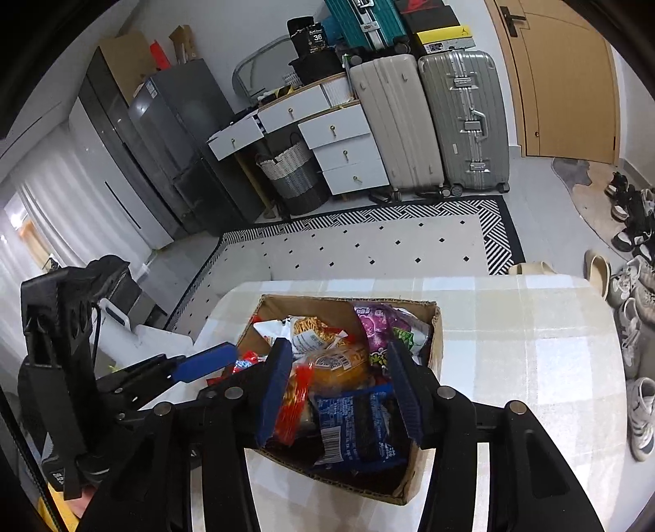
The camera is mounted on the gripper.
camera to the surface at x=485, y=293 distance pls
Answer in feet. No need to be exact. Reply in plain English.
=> The surface at x=485, y=293 lies at roughly 1 ft from the camera.
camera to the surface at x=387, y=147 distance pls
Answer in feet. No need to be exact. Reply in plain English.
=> The surface at x=387, y=147 lies at roughly 4 ft from the camera.
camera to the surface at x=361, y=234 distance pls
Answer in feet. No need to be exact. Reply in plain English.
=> The surface at x=361, y=234 lies at roughly 4 ft from the camera.
